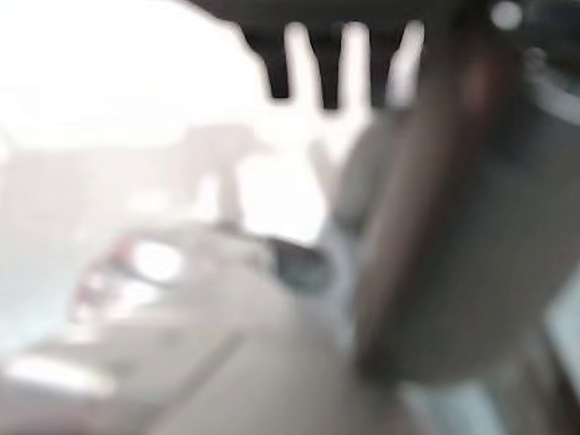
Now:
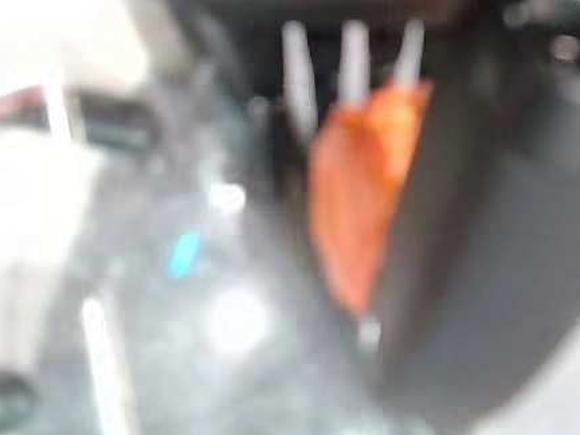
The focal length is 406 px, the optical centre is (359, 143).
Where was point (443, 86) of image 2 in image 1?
on the gripper
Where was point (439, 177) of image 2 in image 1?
on the gripper
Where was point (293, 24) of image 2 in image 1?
on the gripper
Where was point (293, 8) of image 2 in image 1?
on the gripper
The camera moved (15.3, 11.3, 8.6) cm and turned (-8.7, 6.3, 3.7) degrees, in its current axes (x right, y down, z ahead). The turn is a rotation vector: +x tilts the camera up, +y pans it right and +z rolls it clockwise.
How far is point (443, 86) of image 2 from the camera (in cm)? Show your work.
In image 1: it moves with the camera, so can't triangulate
Depth ≈ 6.2 cm
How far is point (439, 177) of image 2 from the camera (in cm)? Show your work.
In image 1: it moves with the camera, so can't triangulate
Depth ≈ 6.3 cm
